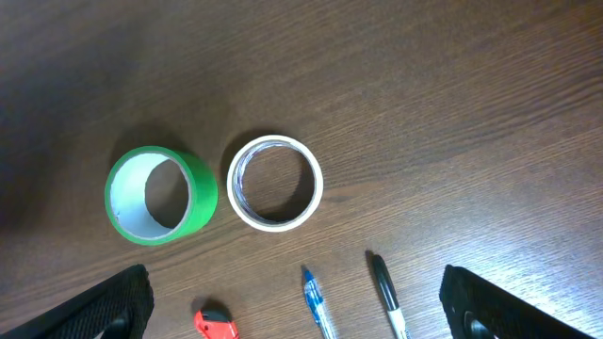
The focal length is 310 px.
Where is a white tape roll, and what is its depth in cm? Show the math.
Location: (268, 141)
Edges: (240, 217), (308, 149)
Size in the image = √((308 − 240)² + (217 − 149)²) = 96 px
Real size ≈ 9.0 cm
Depth = focal length × real size ÷ size in the image = 310 × 9.0 ÷ 96 = 29.1 cm
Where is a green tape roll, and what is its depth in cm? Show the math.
Location: (138, 227)
Edges: (161, 147), (161, 243)
Size in the image = 243 − 147 = 96 px
Real size ≈ 8.5 cm
Depth = focal length × real size ÷ size in the image = 310 × 8.5 ÷ 96 = 27.4 cm
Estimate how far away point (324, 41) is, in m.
0.31
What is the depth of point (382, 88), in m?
0.30
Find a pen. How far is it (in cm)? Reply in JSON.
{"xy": [380, 269], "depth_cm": 28.9}
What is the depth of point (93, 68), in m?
0.34
